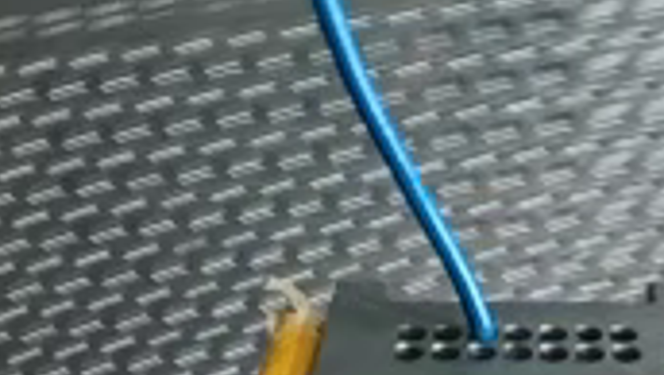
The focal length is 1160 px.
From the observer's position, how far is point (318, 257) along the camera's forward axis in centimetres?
46.2

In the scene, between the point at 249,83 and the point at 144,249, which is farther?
the point at 144,249

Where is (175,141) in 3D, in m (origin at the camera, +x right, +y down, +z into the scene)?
(-0.058, -0.017, 0.451)

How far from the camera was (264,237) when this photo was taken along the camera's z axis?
0.462 metres

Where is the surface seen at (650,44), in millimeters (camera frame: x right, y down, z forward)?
(115, -52, 409)

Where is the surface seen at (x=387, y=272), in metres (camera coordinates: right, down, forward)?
(0.022, 0.034, 0.460)

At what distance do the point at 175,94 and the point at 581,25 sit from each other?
0.498 ft

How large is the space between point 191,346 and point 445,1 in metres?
0.179

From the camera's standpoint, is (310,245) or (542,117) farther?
(310,245)

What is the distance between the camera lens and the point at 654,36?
408mm

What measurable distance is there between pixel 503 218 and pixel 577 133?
0.045 metres

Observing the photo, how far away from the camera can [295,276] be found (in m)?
0.467

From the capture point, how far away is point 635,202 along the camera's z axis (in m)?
0.434

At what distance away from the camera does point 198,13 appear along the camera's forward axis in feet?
1.412

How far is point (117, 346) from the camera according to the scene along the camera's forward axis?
49.2 cm

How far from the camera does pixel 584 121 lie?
424 millimetres

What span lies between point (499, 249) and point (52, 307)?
0.180 metres

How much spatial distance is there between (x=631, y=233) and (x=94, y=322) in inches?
8.59

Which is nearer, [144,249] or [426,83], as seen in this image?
[426,83]

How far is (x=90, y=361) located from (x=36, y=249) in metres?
0.054

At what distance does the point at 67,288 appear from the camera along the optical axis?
48.1 centimetres
